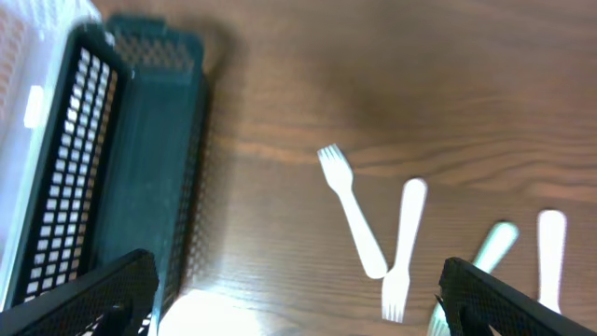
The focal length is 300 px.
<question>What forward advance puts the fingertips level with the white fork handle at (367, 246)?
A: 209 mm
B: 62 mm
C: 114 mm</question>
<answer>A</answer>
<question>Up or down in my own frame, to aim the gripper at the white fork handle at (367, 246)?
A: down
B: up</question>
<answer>A</answer>
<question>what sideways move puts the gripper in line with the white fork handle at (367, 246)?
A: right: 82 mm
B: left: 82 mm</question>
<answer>A</answer>
